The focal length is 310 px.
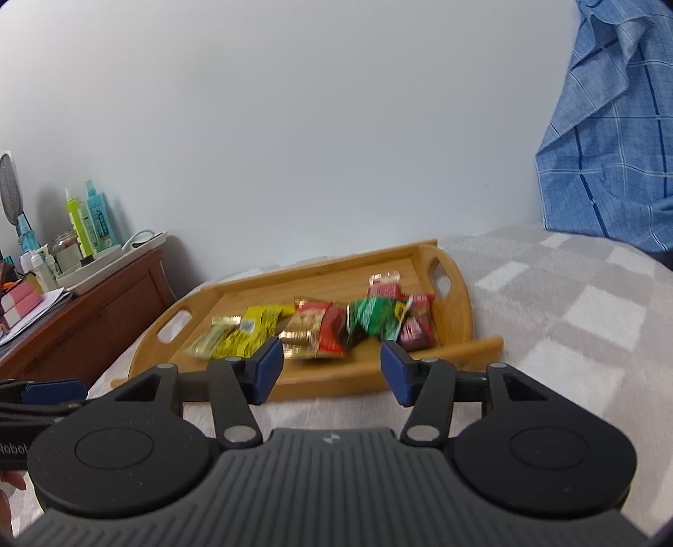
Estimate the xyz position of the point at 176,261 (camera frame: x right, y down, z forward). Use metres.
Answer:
(-0.388, -0.016, 0.713)

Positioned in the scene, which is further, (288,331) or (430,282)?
(430,282)

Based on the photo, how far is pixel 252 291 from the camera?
469mm

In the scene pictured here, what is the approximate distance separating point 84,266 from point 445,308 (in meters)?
0.59

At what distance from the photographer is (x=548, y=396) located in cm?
6.3

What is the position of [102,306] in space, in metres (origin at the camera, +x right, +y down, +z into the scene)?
(-0.408, 0.067, 0.444)

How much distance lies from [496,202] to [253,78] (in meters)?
0.53

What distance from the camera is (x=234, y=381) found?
8.1 cm

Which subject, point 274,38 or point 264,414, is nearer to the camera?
point 264,414

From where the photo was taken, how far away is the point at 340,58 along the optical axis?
481mm

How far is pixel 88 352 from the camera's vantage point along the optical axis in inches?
15.56

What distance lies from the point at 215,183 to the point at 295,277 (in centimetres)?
31.3

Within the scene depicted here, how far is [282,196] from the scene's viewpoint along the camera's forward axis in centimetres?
60.8

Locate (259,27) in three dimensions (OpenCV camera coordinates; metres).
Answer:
(-0.143, -0.467, 0.468)

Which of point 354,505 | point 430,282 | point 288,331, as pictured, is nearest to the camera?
point 354,505

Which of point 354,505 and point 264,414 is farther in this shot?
point 264,414

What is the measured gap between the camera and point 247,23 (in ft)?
1.52

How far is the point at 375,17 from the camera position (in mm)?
435

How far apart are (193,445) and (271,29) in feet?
2.14

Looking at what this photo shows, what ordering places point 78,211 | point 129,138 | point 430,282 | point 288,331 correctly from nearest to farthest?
point 288,331, point 430,282, point 78,211, point 129,138

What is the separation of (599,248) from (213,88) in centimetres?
74.1

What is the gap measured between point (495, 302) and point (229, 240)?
552mm

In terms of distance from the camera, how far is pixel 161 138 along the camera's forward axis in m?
0.59
